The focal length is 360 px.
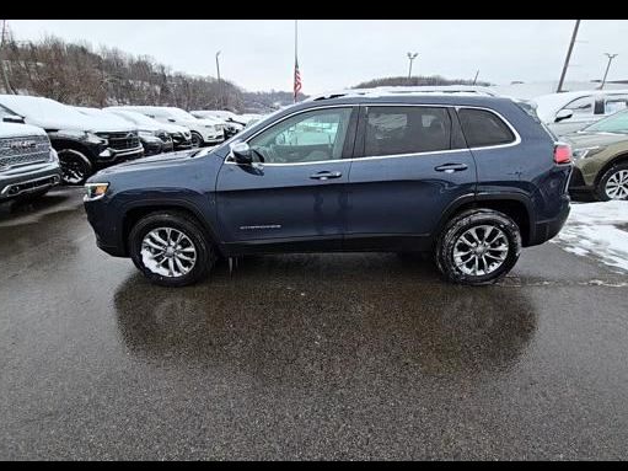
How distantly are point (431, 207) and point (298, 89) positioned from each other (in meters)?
15.0

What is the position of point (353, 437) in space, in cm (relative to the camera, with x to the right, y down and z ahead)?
(21, 108, 192)

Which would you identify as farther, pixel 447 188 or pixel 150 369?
pixel 447 188

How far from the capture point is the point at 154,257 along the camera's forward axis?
12.0ft

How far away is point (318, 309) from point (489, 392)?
1497 millimetres

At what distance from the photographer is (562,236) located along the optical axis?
4809 mm

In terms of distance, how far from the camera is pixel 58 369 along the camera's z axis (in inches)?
99.2

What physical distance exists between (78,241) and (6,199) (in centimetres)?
170

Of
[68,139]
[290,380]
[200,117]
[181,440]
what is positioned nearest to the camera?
[181,440]

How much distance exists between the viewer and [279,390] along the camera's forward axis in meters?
2.29

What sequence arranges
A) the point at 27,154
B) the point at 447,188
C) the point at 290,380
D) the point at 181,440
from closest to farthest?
the point at 181,440
the point at 290,380
the point at 447,188
the point at 27,154

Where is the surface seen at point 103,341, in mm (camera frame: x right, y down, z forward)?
(-1623, 818, 2832)

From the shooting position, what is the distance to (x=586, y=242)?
180 inches

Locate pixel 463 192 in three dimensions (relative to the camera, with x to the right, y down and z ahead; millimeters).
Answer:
(1394, -399, 3335)

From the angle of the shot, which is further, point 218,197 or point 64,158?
point 64,158

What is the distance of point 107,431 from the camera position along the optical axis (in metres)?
1.99

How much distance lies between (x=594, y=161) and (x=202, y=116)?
61.2ft

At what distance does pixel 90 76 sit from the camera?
34.1m

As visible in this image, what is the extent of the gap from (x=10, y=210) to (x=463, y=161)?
292 inches

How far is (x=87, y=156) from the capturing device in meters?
8.14

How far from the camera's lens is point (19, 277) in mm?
3964

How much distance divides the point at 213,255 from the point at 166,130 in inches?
412

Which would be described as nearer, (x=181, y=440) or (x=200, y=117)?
(x=181, y=440)
